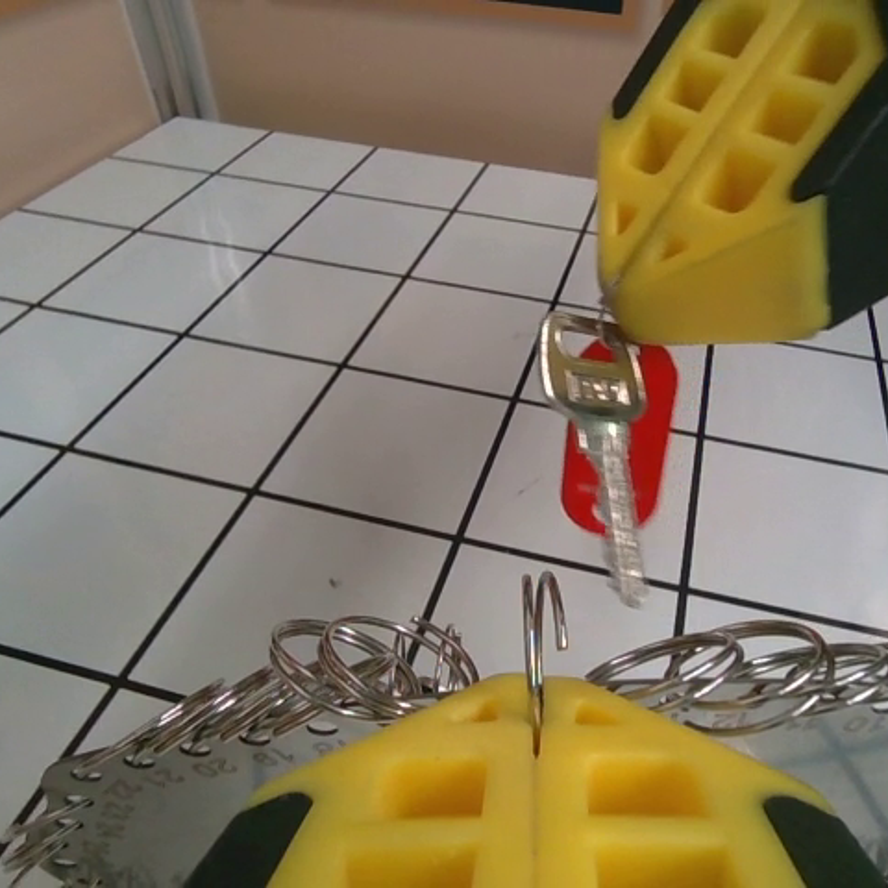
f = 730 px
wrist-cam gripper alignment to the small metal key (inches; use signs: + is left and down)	(0, -1)
